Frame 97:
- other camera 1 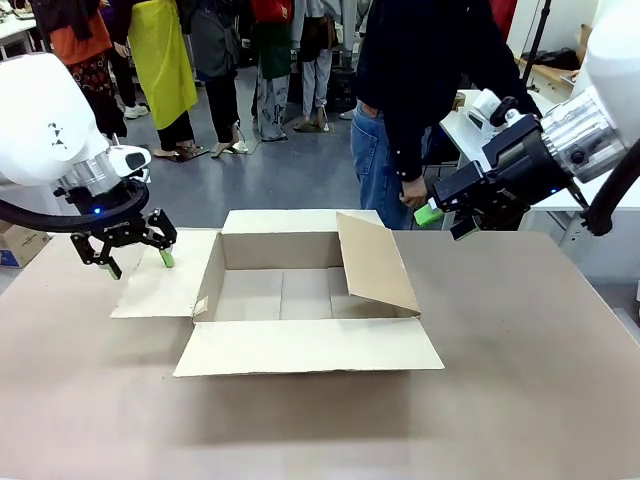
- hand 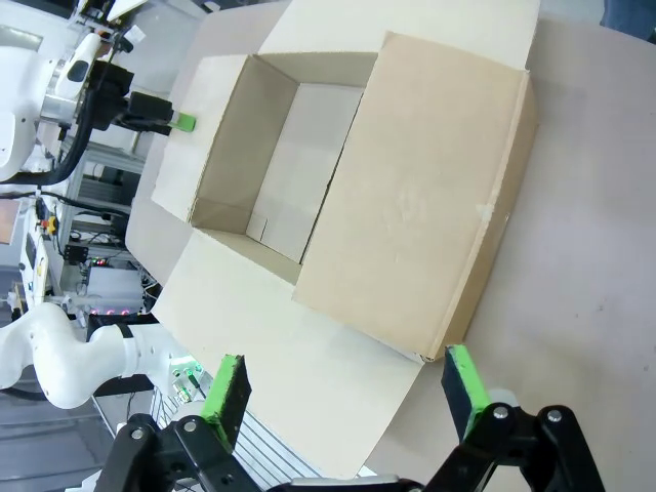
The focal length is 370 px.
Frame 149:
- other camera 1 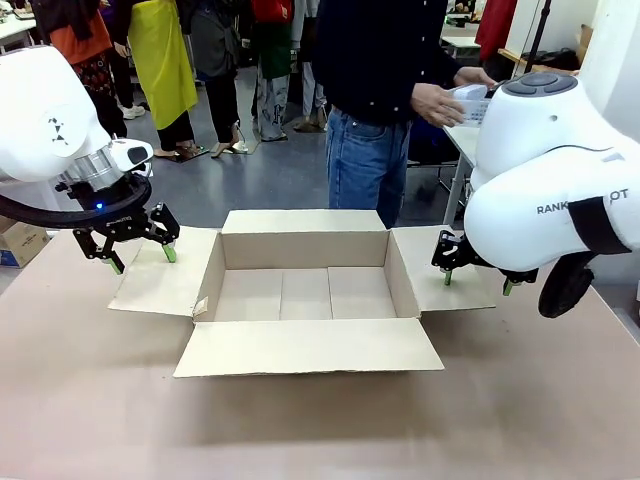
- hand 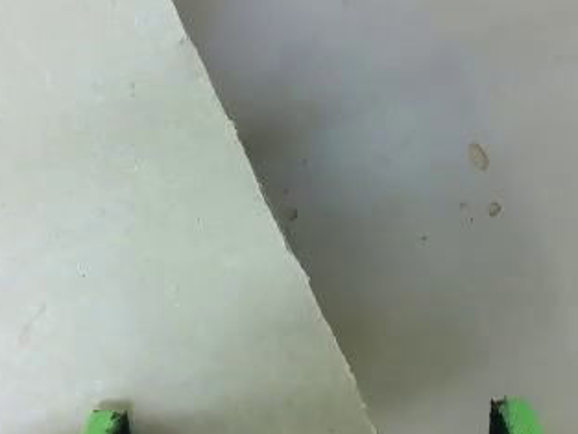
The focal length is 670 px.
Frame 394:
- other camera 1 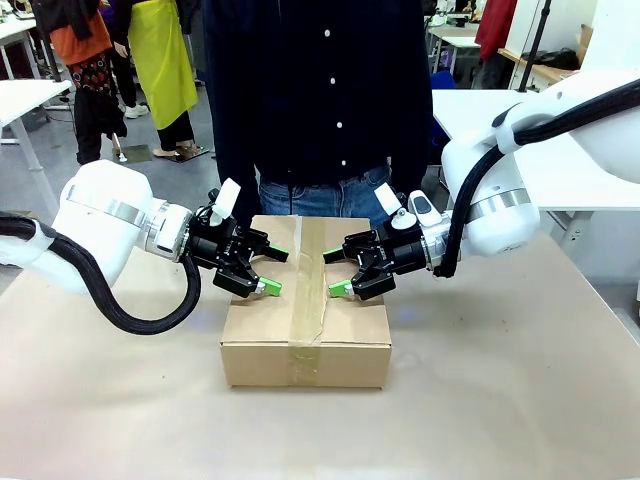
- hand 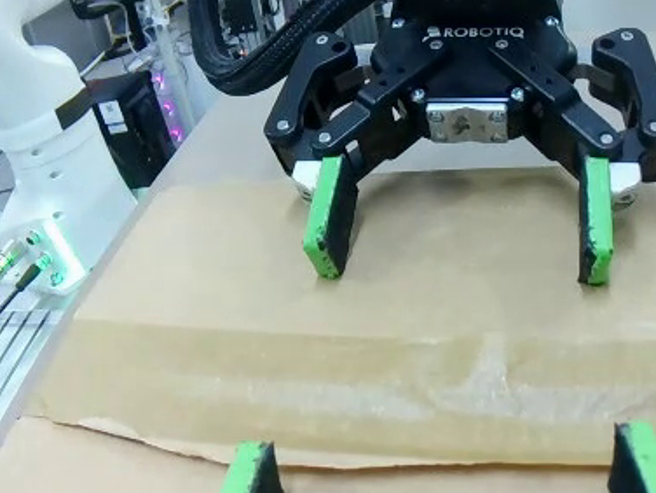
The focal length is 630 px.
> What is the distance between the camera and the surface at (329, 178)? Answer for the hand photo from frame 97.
About 0.473m
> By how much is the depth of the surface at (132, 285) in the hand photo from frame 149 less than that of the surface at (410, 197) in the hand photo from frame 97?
0.138m
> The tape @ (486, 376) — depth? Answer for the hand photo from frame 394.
About 0.178m
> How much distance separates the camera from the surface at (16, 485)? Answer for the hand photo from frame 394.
About 0.172m
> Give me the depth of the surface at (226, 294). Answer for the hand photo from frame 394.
About 0.234m
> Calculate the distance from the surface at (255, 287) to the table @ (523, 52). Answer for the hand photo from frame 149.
About 0.175m
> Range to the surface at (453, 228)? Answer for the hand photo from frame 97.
About 0.263m
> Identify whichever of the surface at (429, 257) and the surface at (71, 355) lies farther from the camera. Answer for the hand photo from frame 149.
The surface at (429, 257)
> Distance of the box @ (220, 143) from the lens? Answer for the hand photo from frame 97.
About 0.463m
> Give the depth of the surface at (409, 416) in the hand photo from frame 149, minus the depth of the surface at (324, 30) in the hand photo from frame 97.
-0.118m
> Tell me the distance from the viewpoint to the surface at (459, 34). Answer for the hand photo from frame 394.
About 0.246m
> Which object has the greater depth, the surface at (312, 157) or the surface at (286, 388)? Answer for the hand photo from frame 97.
The surface at (312, 157)
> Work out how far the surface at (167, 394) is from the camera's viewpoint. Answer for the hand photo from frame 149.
About 0.136m
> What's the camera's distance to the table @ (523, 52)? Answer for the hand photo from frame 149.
About 0.252m
